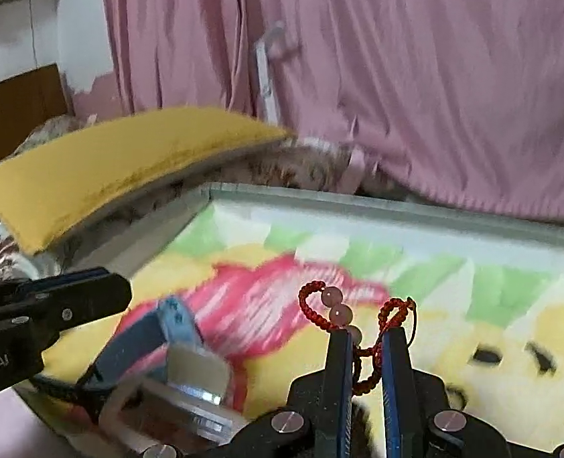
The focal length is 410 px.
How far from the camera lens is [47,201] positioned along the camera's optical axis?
1.738ft

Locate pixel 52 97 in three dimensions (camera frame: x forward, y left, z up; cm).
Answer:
(223.1, 149.1, 81.4)

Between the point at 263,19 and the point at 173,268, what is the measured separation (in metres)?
1.26

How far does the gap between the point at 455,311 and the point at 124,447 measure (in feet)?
0.64

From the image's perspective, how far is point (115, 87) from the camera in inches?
78.88

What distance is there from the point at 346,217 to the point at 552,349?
184mm

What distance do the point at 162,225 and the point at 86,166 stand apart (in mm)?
362

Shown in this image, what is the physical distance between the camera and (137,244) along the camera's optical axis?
319mm

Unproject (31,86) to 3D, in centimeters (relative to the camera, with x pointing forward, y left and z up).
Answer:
(207.9, 158.0, 85.4)

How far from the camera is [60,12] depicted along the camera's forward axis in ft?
6.78

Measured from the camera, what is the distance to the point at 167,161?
666 mm

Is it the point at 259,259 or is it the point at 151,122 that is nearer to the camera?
the point at 259,259

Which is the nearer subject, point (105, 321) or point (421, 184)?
point (105, 321)

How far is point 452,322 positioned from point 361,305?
0.189 feet

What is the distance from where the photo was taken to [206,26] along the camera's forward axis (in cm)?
142.1

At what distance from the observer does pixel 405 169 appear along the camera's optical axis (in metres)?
1.27

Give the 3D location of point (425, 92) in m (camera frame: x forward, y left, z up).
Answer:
(1.132, -0.418, 0.416)

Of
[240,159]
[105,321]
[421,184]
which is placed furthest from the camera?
[421,184]

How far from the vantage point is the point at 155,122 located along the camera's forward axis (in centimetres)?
79.0

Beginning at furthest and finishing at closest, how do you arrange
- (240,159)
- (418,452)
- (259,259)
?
(240,159)
(259,259)
(418,452)

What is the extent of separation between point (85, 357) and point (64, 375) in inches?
0.84

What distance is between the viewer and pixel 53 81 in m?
2.21

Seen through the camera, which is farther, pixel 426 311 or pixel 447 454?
pixel 426 311
